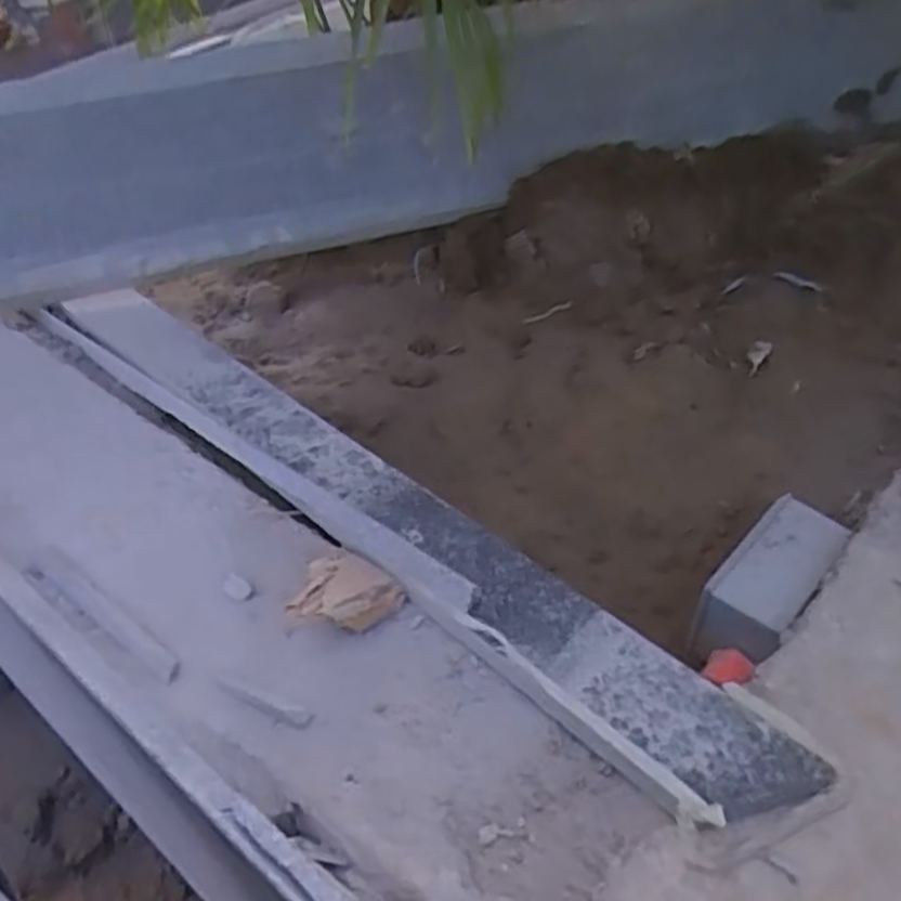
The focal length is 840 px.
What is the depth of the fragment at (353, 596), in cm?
53.0
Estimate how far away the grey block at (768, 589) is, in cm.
57.7
